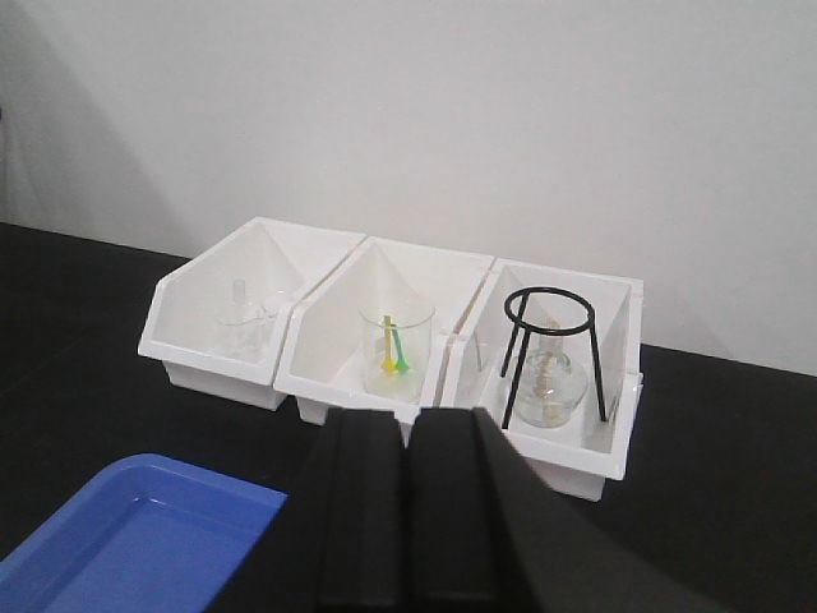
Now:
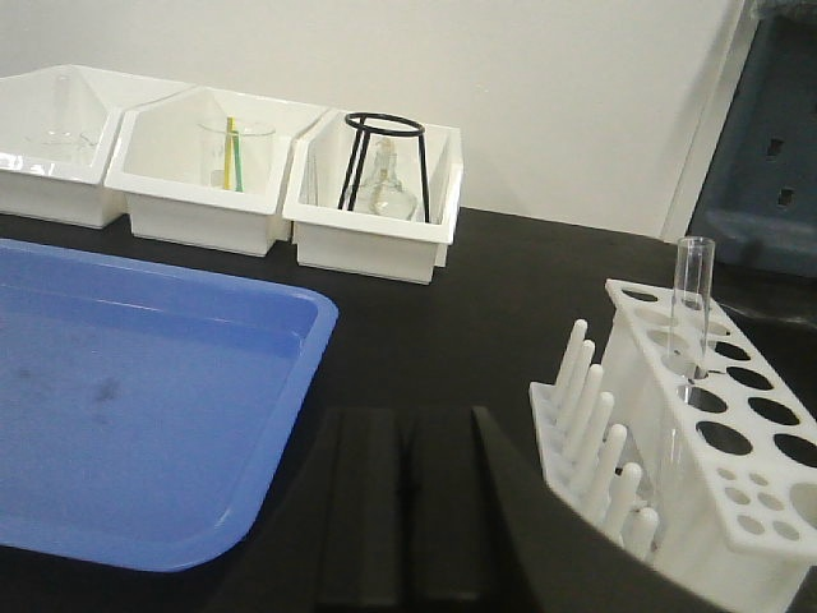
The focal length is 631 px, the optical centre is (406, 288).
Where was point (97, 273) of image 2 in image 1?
[259, 512]
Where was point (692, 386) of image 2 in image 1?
out of view
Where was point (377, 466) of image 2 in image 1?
on the gripper
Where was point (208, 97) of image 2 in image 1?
[377, 250]
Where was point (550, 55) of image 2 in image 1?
[762, 190]
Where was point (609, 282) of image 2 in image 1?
out of view
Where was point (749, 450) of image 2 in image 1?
out of view
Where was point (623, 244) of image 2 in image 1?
out of view
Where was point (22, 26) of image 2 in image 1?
[219, 175]
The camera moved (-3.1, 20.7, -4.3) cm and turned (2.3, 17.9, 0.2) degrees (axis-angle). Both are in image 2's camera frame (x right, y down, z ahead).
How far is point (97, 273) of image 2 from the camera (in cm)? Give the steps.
Same point in image 1: (259, 512)
Lens distortion: small
Corrected for the turn = (259, 512) rotated by (-2.3, -17.9, -0.2) degrees = (23, 575)
Parallax in y = 575 - 273 = 302 px
Pixels from centre = 575 - 288 = 287 px
Depth = (focal length × move down - pixels from centre × move ahead) / parallax = (631 × 20.7 - 287 × (-4.3)) / 302 = (13061.7 - (-1234.1)) / 302 = 14295.8 / 302 = 47.3 cm
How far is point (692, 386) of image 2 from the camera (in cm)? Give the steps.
Same point in image 1: out of view, so can't triangulate
Depth ≈ 30.7 cm
